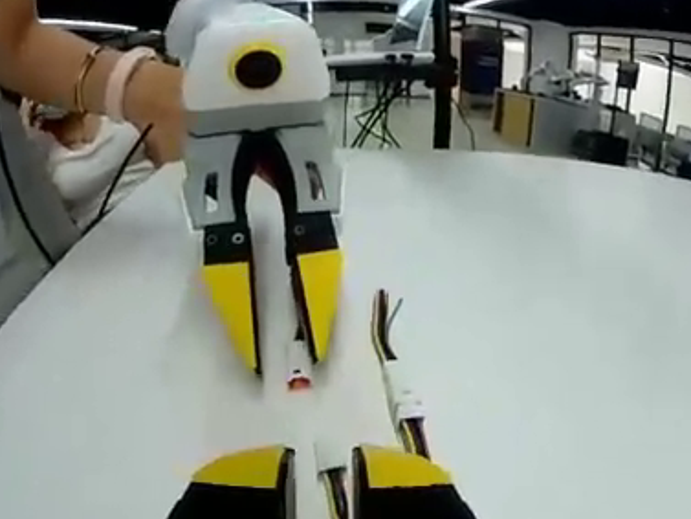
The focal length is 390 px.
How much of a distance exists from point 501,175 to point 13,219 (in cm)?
54.6

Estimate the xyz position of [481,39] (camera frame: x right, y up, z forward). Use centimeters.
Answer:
(214.1, 338.8, 501.0)

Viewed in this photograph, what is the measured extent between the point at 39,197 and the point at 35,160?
40 mm

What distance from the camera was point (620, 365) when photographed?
165 mm

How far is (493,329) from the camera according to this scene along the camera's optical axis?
19.7 cm

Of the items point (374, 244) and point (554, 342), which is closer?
point (554, 342)

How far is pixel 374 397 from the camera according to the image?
15.6 centimetres

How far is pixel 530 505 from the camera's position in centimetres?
10.6

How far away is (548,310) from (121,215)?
0.387 m

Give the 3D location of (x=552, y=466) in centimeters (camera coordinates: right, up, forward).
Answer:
(8.3, -7.8, 11.9)

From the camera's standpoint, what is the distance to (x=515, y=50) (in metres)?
5.205

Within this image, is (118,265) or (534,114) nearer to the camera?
(118,265)

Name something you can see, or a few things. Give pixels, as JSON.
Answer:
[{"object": "thin bracelet", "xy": [81, 77]}]

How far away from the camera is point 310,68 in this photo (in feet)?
0.558

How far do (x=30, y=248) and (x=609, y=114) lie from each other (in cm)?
556.5

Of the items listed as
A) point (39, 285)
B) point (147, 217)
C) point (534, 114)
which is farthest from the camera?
point (534, 114)

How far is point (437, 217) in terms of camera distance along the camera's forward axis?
334 millimetres

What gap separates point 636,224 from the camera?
353 mm
